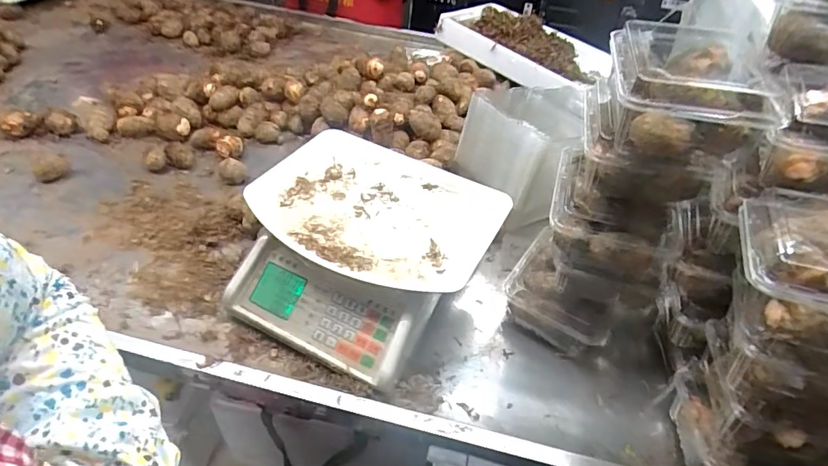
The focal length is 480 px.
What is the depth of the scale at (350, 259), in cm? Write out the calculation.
Opposite edges: (249, 182), (459, 290)
Actual size ≈ 31.1 cm
Size in pixels = sqrt((459 - 249)^2 + (290 - 182)^2) = 236 px
Distance from the camera = focal length * actual size / size in pixels = 480 * 31.1 / 236 = 63.3 cm
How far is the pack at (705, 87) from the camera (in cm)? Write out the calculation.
Opposite edges: (612, 110), (777, 110)
Actual size ≈ 16.2 cm
Size in pixels = 777 - 612 = 165 px
Distance from the camera = focal length * actual size / size in pixels = 480 * 16.2 / 165 = 47.1 cm
